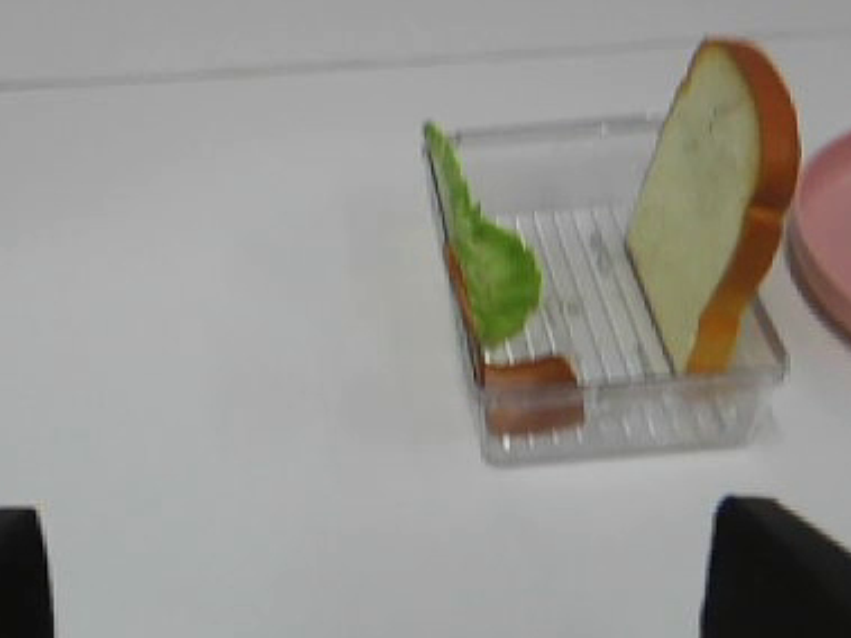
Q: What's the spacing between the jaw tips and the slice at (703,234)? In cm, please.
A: I'd put it at 40.5 centimeters.
